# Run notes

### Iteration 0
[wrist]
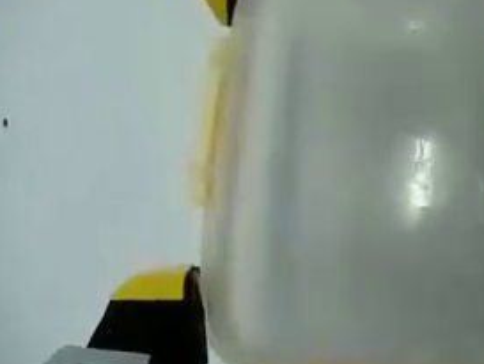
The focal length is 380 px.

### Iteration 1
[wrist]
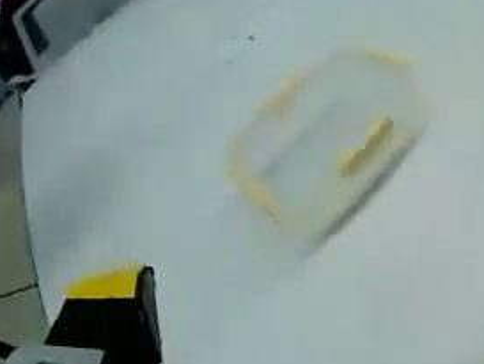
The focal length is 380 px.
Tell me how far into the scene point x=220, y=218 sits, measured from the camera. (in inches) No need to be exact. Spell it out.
sixteen inches
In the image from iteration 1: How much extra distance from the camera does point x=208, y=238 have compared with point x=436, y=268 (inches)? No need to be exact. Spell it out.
five inches
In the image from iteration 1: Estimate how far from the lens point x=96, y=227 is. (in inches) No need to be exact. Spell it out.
nineteen inches
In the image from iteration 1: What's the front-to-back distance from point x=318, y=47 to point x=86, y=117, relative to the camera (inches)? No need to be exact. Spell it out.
eight inches
